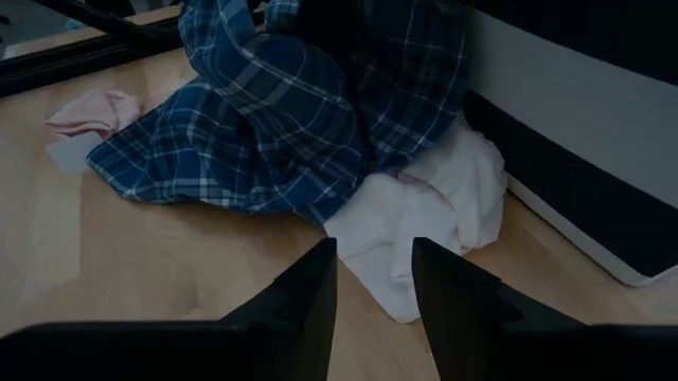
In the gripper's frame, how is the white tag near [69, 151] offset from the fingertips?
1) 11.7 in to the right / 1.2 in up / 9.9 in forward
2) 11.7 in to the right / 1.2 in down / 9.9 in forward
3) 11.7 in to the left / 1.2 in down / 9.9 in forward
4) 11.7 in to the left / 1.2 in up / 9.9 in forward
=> 3) 11.7 in to the left / 1.2 in down / 9.9 in forward
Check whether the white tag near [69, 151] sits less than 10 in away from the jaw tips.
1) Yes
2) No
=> 2) No
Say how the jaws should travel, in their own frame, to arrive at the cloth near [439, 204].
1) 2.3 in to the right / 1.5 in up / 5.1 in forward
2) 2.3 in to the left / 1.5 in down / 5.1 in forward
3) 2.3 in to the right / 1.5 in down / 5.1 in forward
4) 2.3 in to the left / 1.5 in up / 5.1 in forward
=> 3) 2.3 in to the right / 1.5 in down / 5.1 in forward
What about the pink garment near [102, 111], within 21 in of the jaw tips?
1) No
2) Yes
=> 2) Yes
